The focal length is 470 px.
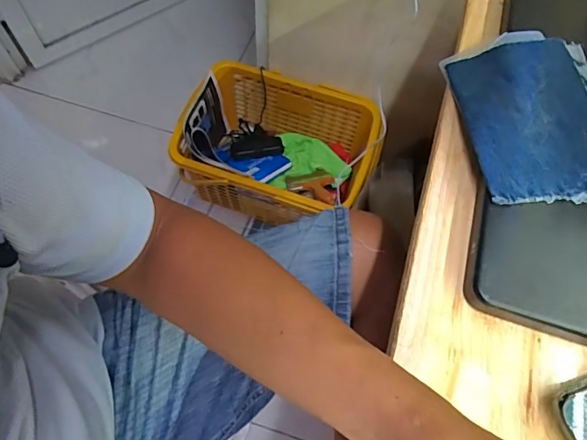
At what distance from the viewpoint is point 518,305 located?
0.342 metres

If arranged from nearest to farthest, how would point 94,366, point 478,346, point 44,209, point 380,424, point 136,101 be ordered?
point 380,424 → point 44,209 → point 478,346 → point 94,366 → point 136,101

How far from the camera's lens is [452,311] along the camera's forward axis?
0.359 m

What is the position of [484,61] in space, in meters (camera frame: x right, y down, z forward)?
(0.183, -0.152, 0.437)

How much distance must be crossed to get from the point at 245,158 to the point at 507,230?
25.18 inches

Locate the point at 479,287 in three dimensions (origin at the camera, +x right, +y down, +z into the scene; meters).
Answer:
(0.136, 0.049, 0.344)

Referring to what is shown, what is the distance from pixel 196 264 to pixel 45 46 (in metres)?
1.146

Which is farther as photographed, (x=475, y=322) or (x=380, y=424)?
(x=475, y=322)

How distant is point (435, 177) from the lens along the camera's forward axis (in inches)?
15.90

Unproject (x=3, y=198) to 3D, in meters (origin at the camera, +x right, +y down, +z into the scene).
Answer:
(-0.145, -0.011, 0.234)

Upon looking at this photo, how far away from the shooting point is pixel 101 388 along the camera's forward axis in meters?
0.430

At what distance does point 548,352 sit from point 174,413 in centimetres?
33.4

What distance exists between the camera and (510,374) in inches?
13.47

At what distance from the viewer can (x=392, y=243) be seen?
0.530 metres

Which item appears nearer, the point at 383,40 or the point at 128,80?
the point at 383,40

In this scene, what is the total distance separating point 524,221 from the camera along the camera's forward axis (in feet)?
1.208

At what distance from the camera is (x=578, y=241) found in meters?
0.363

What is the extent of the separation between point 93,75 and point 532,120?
1.141 metres

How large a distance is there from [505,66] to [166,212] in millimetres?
332

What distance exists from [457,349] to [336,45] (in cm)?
60.1

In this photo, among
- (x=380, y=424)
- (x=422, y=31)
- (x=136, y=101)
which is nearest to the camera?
(x=380, y=424)

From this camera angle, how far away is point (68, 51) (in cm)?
121.2

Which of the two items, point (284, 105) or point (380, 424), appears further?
point (284, 105)
